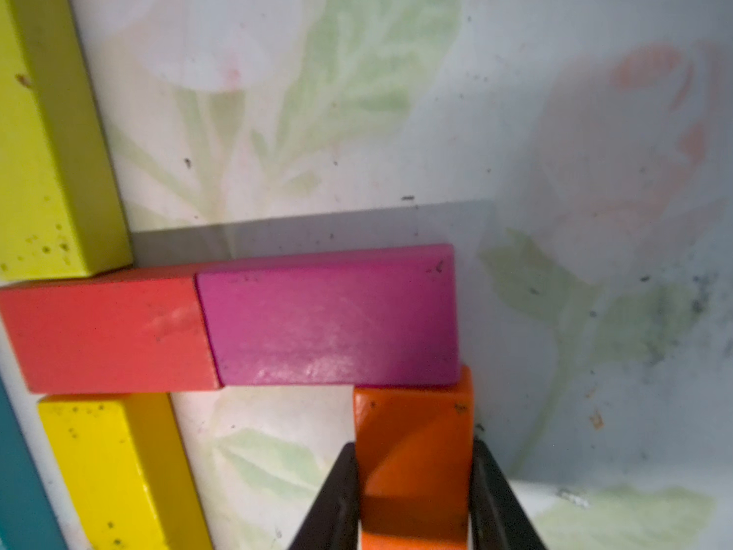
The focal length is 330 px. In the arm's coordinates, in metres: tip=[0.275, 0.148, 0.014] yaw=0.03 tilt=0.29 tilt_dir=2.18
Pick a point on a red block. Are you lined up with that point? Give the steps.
Red block: pixel (101, 331)
Where the gripper would land: (403, 450)
Error right in the image: about -0.074 m
Error up in the image: about 0.035 m
Image right, in the arm's axes = (cos(yaw), sin(yaw)) = (cos(0.03), sin(0.03)) = (1.000, 0.030)
Image up, in the arm's axes = (-sin(yaw), cos(yaw)) = (-0.030, 1.000)
Move = error right * image right + error up * image up = -0.074 * (1.000, 0.030) + 0.035 * (-0.030, 1.000) = (-0.075, 0.033) m
Target = tip + move = (0.275, 0.148) + (-0.075, 0.033) = (0.200, 0.181) m
Distance to move = sqrt((-0.075)^2 + 0.033^2) = 0.082 m
Lined up (within 0.02 m)? 0.082 >= 0.02, so no
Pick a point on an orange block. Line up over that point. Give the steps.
Orange block: pixel (414, 419)
Where the gripper would land: (403, 450)
Error right in the image: about 0.005 m
Error up in the image: about 0.022 m
Image right, in the arm's axes = (cos(yaw), sin(yaw)) = (cos(0.03), sin(0.03)) = (1.000, 0.030)
Image up, in the arm's axes = (-sin(yaw), cos(yaw)) = (-0.030, 1.000)
Move = error right * image right + error up * image up = 0.005 * (1.000, 0.030) + 0.022 * (-0.030, 1.000) = (0.004, 0.022) m
Target = tip + move = (0.275, 0.148) + (0.004, 0.022) = (0.279, 0.170) m
Distance to move = sqrt(0.004^2 + 0.022^2) = 0.022 m
Lined up to begin with (within 0.02 m)? 0.022 >= 0.02, so no
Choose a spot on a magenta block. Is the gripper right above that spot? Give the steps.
Magenta block: pixel (331, 316)
Where the gripper would land: (403, 450)
Error right in the image: about -0.014 m
Error up in the image: about 0.043 m
Image right, in the arm's axes = (cos(yaw), sin(yaw)) = (cos(0.03), sin(0.03)) = (1.000, 0.030)
Image up, in the arm's axes = (-sin(yaw), cos(yaw)) = (-0.030, 1.000)
Move = error right * image right + error up * image up = -0.014 * (1.000, 0.030) + 0.043 * (-0.030, 1.000) = (-0.015, 0.043) m
Target = tip + move = (0.275, 0.148) + (-0.015, 0.043) = (0.260, 0.191) m
Distance to move = sqrt((-0.015)^2 + 0.043^2) = 0.046 m
Lined up (within 0.02 m)? 0.046 >= 0.02, so no
